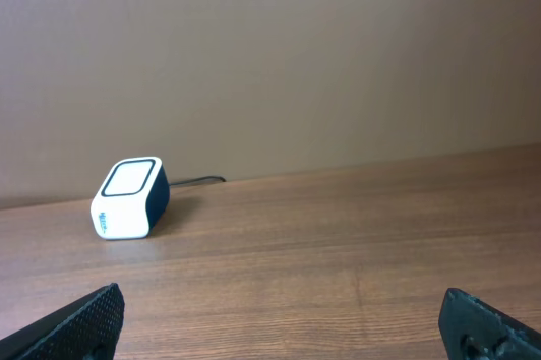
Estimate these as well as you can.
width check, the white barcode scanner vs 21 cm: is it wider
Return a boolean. false
